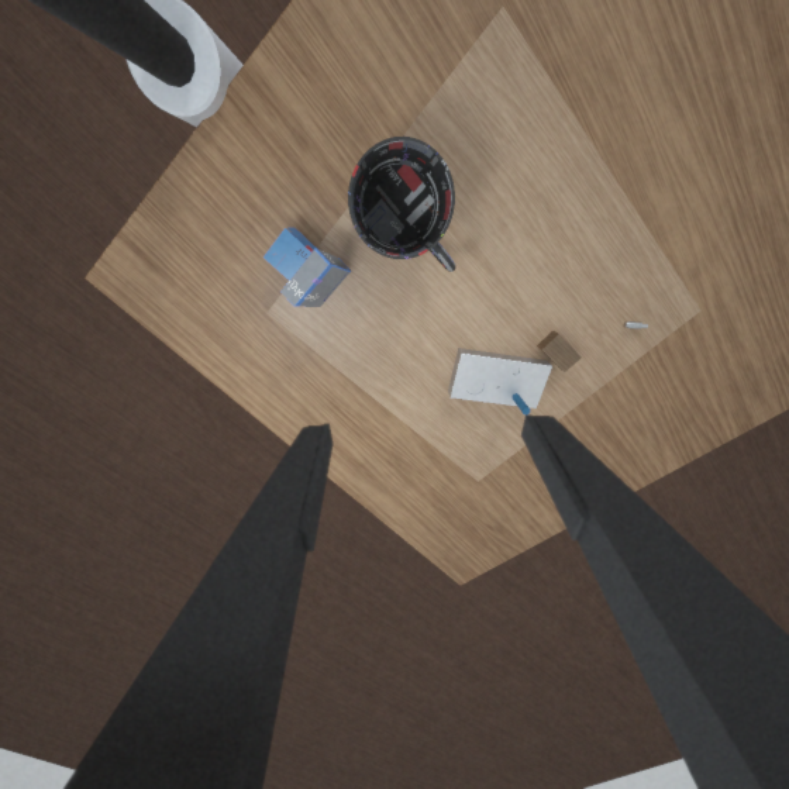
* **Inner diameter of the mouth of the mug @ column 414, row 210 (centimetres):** 9.5 cm
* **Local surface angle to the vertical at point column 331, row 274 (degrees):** 19 degrees
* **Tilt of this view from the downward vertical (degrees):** 26 degrees
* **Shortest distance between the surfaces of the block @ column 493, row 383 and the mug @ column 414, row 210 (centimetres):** 11.7 cm
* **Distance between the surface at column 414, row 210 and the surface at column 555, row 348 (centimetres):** 26.2 cm
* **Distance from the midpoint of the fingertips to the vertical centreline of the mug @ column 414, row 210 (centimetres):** 7.1 cm
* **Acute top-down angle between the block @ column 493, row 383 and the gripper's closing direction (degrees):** 11 degrees
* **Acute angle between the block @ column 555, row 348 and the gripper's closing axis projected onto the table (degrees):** 43 degrees
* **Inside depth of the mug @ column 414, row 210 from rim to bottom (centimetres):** 9.9 cm
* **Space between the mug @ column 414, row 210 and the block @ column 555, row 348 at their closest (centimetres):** 17.9 cm
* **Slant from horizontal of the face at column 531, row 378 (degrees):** 0 degrees
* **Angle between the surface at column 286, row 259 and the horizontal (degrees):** 0 degrees
